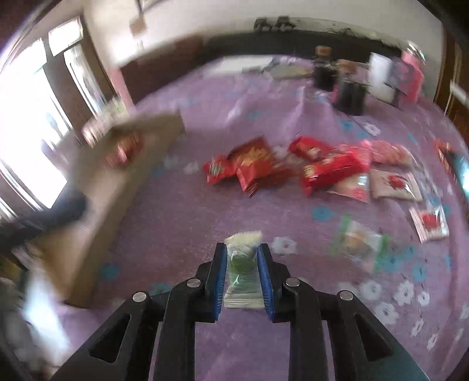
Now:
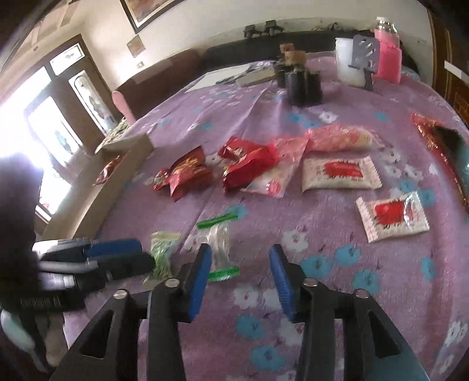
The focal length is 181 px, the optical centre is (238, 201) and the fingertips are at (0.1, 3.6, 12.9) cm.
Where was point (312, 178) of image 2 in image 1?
[381, 187]
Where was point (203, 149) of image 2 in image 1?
[265, 140]
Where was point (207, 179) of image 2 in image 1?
[283, 175]
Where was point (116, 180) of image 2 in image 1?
[147, 163]
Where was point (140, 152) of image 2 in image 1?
[172, 132]
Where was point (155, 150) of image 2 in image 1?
[186, 131]
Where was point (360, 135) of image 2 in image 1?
[406, 154]
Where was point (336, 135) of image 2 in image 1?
[390, 151]
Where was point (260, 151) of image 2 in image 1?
[347, 157]
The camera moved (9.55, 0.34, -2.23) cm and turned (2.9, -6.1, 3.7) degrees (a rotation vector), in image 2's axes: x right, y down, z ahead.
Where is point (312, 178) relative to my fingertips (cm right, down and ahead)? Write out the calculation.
Match in image 1: (381, 187)
Lens distortion: too large to triangulate
Estimated depth ≈ 15.0 cm
Right of the camera ≈ 6.5 cm
Down from the camera ≈ -2.1 cm
From the fingertips = (right, down, depth) - fingertips = (6.5, -2.1, 15.0) - (0.1, 3.6, 12.9) = (6.4, -5.7, 2.1) cm
Between the fingers? no
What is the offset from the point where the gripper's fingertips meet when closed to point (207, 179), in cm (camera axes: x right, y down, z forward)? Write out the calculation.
Match in image 1: (283, 175)
Lens distortion: small
Without the rotation = (283, 175) rotated by (-2.9, 6.1, -3.7) degrees = (302, 180)
Disparity in x = 302 - 207 = 95 px
Pixels from centre = 302 - 238 = 64 px
Depth = (focal length × move right - pixels from centre × move ahead) / disparity = (181 × 9.55 - 64 × (-2.23)) / 95 = (1728.55 - (-142.72)) / 95 = 1871.27 / 95 = 19.7 cm
Right of the camera = (x - centre x) × depth / focal length = (207 - 238) × 19.7 / 181 = -3.4 cm
Down from the camera = (y - centre y) × depth / focal length = (179 - 201) × 19.7 / 181 = -2.4 cm
From the fingertips = (right, down, depth) - fingertips = (-3.4, -2.4, 19.7) - (0.1, 3.6, 12.9) = (-3.5, -6.0, 6.8) cm
Between the fingers? no
